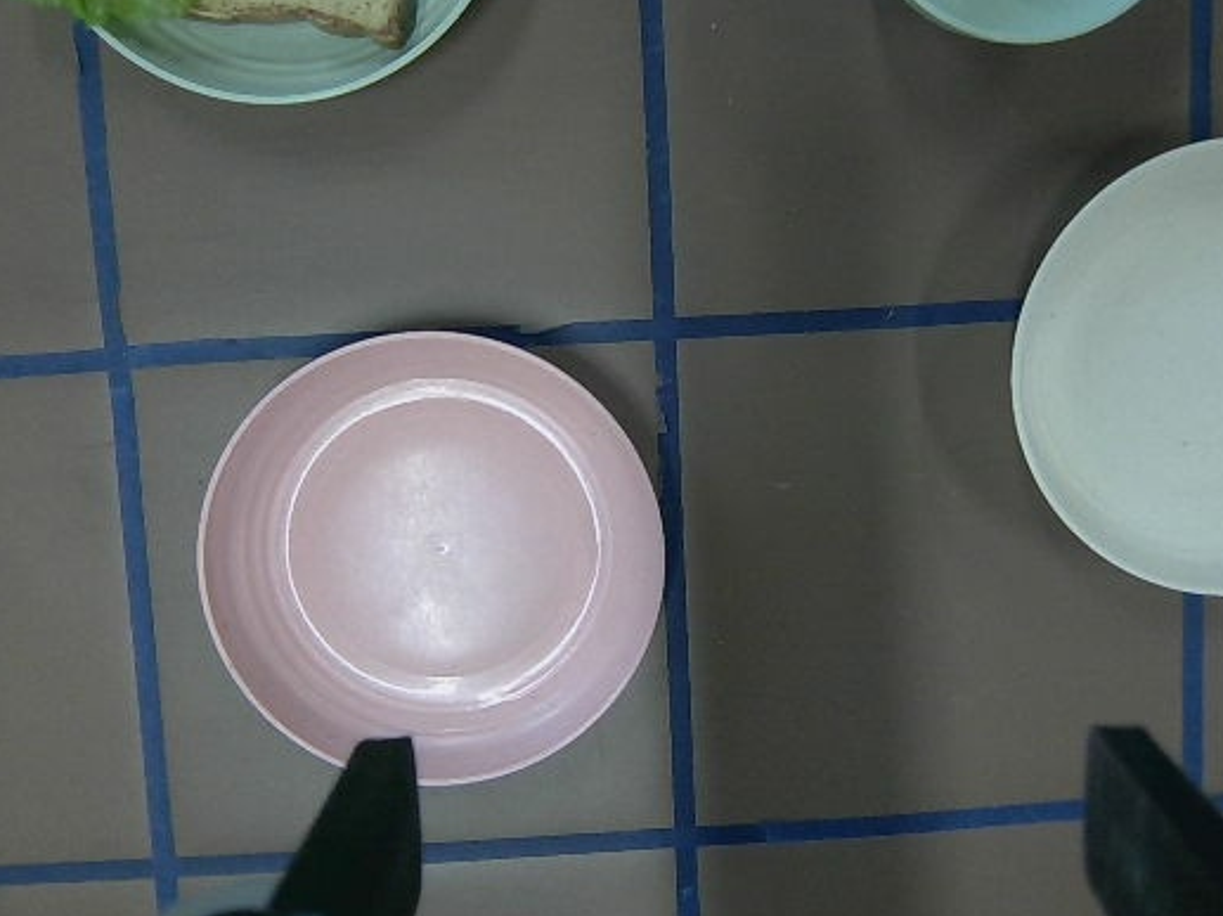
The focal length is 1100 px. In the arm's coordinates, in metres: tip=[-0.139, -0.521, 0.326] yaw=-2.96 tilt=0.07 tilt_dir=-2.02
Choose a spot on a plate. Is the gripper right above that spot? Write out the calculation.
Plate: pixel (1212, 358)
Going straight down, the gripper lands at: (663, 446)
Gap right in the picture ≈ 0.247 m
Gap up in the picture ≈ 0.035 m
Picture right, in the arm's axes = (cos(yaw), sin(yaw)) = (cos(-2.96), sin(-2.96)) = (-0.984, -0.181)
Picture up, in the arm's axes = (-sin(yaw), cos(yaw)) = (0.181, -0.984)
Move = gap right · picture right + gap up · picture up = 0.247 · (-0.984, -0.181) + 0.035 · (0.181, -0.984) = (-0.237, -0.079) m
Target = tip + move = (-0.139, -0.521) + (-0.237, -0.079) = (-0.376, -0.600) m
Distance to move = √((-0.237)² + (-0.079)²) = 0.250 m
Lined up (within 0.02 m)? 0.250 ≥ 0.02, so no
